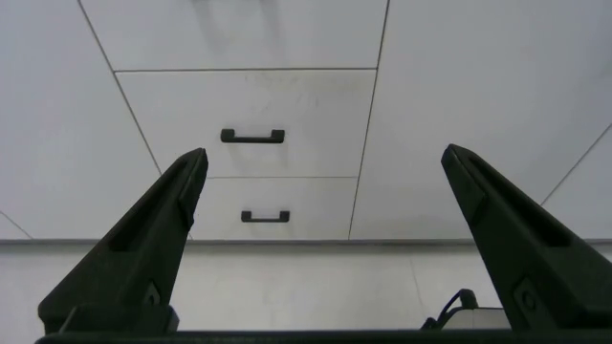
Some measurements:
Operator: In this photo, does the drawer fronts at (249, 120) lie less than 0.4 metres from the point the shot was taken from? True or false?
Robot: False.
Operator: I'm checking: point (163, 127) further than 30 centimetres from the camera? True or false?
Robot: True.
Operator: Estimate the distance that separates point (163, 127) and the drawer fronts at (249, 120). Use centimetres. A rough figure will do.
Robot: 14 centimetres.
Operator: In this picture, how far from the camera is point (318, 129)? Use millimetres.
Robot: 512 millimetres.
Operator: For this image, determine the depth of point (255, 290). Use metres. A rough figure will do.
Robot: 0.76 metres.
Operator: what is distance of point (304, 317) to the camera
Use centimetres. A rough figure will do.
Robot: 72 centimetres.
